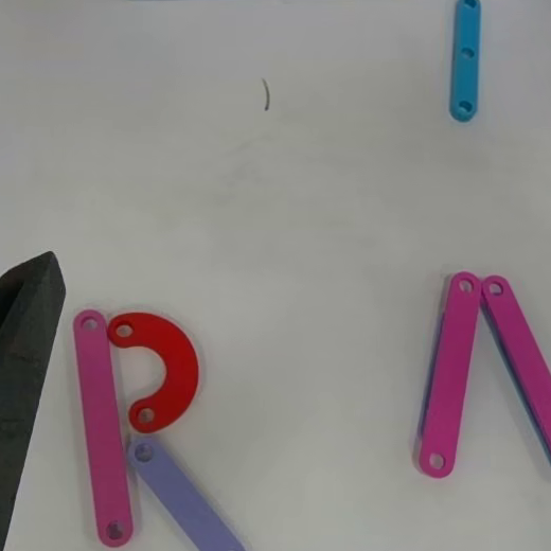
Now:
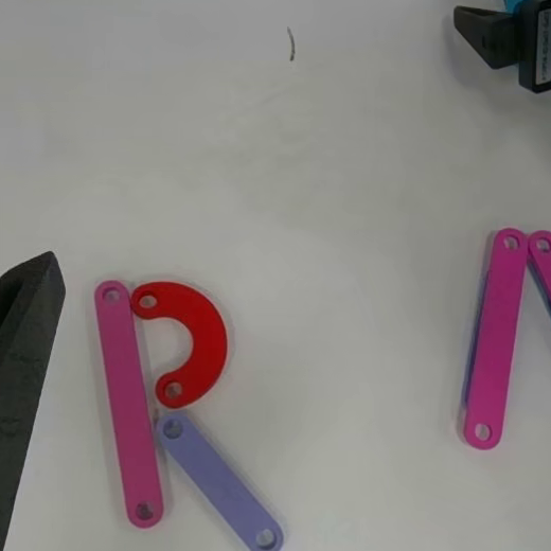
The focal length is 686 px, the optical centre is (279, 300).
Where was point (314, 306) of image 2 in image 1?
[281, 340]
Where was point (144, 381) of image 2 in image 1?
[118, 407]
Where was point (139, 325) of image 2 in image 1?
[114, 353]
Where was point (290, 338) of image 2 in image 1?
[258, 369]
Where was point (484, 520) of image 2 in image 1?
[437, 545]
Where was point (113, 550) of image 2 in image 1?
out of view
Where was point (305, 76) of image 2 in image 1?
[279, 126]
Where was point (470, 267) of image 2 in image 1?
[428, 307]
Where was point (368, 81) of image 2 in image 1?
[337, 132]
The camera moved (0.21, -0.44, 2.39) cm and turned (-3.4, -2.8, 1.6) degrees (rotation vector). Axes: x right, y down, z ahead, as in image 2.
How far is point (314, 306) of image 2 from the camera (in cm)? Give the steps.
Same point in image 1: (281, 340)
Lens distortion: small
Corrected for the turn = (281, 340) rotated by (3.4, 2.8, -1.6) degrees = (315, 299)
Disparity in y = 299 - 306 = -7 px, too small to triangulate
Depth ≈ 38.7 cm
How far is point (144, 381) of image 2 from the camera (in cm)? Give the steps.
Same point in image 1: (118, 407)
Lens distortion: small
Corrected for the turn = (118, 407) rotated by (3.4, 2.8, -1.6) degrees = (156, 369)
Disparity in x = 156 - 144 = 12 px
Pixels from centre = 156 - 279 = -123 px
Depth = (focal length × move right - pixels from centre × move ahead) / disparity = (686 × 0.21 - (-123) × 2.39) / 12 = (144.06 - (-293.97)) / 12 = 438.03 / 12 = 36.5 cm
